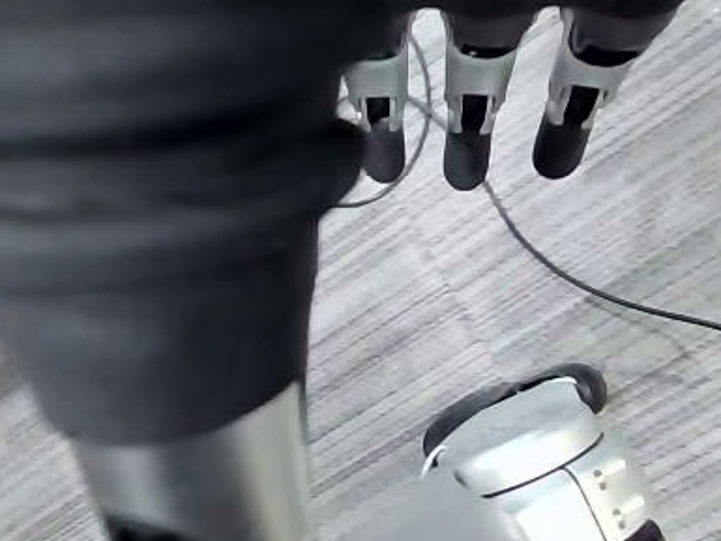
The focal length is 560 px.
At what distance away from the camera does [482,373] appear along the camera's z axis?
60.4 cm

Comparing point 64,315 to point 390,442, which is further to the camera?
point 390,442

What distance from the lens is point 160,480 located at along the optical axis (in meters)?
0.07

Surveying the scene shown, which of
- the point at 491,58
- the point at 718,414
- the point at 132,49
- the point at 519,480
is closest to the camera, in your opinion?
the point at 132,49

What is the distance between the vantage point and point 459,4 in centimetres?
8.7

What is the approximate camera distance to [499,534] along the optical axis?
224 mm

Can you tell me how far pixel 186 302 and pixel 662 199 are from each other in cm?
60.9

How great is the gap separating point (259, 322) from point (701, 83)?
2.146ft

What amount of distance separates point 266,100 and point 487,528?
0.722 feet

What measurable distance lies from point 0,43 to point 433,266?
0.60 metres

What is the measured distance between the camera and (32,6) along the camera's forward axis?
1.85 inches

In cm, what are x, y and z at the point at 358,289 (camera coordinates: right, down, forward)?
(-0.3, 2.2, 66.1)

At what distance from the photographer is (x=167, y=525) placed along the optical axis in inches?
2.83

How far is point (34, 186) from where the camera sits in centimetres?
5.5

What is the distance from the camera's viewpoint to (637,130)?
59.0 centimetres

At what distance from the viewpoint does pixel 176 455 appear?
6.9 cm

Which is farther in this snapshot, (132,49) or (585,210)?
(585,210)

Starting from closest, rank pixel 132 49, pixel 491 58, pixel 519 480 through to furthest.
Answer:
pixel 132 49
pixel 491 58
pixel 519 480

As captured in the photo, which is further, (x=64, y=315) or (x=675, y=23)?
(x=675, y=23)

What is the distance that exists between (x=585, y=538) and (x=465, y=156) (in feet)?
0.72

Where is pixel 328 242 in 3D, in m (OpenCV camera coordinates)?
(-0.039, -0.033, 0.685)

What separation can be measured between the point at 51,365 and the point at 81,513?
0.79m

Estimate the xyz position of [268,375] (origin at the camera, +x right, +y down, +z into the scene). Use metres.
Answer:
(-0.011, 0.013, 0.070)
